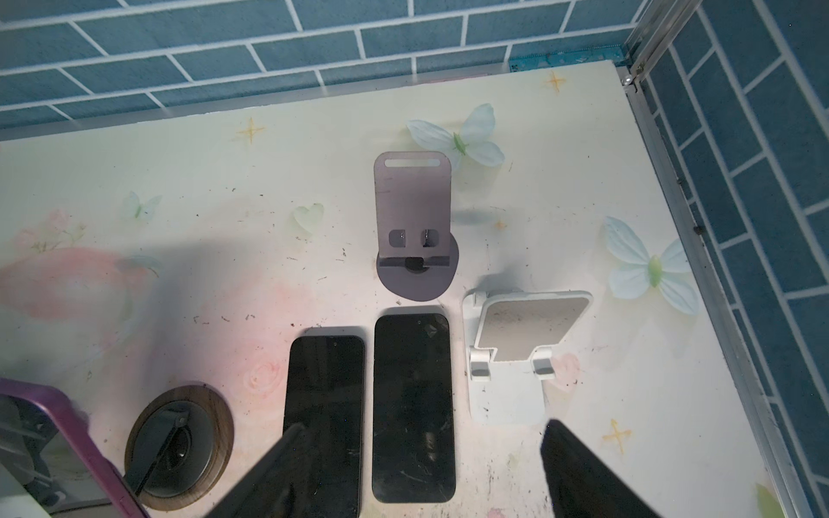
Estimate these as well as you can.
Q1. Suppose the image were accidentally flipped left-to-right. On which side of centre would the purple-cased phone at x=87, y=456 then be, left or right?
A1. right

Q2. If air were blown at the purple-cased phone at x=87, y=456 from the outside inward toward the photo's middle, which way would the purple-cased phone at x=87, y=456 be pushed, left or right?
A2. right

